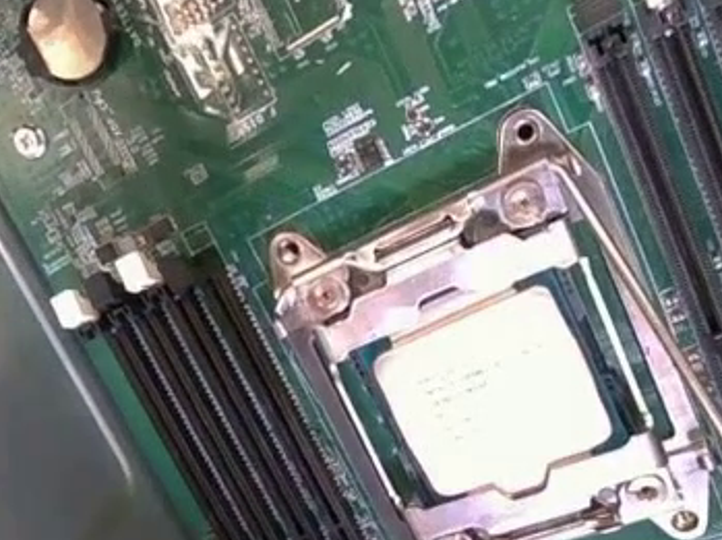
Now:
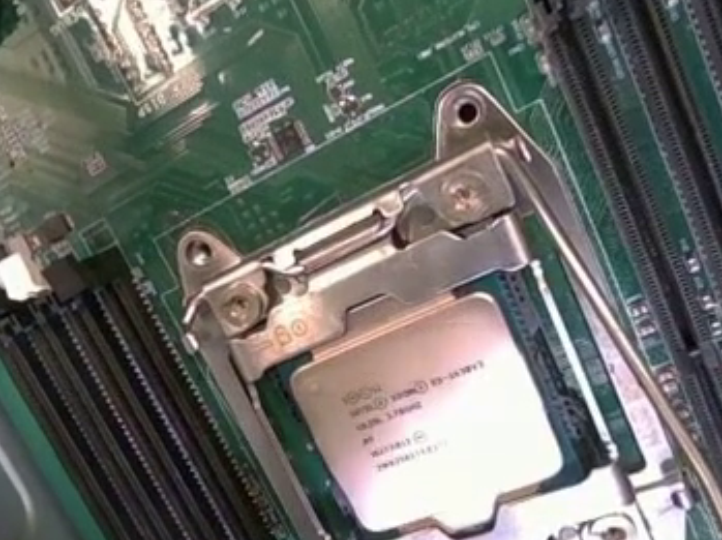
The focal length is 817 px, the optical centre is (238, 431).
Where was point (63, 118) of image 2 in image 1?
[171, 135]
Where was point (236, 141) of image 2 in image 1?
[324, 156]
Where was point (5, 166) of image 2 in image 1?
[116, 175]
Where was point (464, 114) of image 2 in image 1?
[523, 134]
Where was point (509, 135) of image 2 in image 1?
[562, 152]
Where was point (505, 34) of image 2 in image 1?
[560, 67]
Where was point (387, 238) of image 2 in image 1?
[456, 240]
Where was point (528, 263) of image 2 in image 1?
[577, 261]
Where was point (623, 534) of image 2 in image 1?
[655, 493]
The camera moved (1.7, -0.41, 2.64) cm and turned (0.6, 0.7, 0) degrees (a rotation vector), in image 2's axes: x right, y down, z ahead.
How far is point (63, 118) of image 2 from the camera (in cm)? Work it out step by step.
Match in image 1: (171, 135)
Lens distortion: small
Corrected for the turn = (171, 135) rotated by (-0.6, -0.7, 0) degrees = (161, 144)
Parallax in x = 161 − 63 = 98 px
Pixels from centre = 161 − 238 = -77 px
Depth = (focal length × move right − pixels from centre × move ahead) / parallax = (817 × 1.7 − (-77) × 2.64) / 98 = (1388.9 − (-203.28)) / 98 = 1592.18 / 98 = 16.2 cm
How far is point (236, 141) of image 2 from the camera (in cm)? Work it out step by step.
Match in image 1: (324, 156)
Lens distortion: small
Corrected for the turn = (324, 156) rotated by (-0.6, -0.7, 0) degrees = (314, 166)
Parallax in x = 314 − 236 = 78 px
Pixels from centre = 314 − 238 = 76 px
Depth = (focal length × move right − pixels from centre × move ahead) / parallax = (817 × 1.7 − 76 × 2.64) / 78 = (1388.9 − 200.64) / 78 = 1188.26 / 78 = 15.2 cm
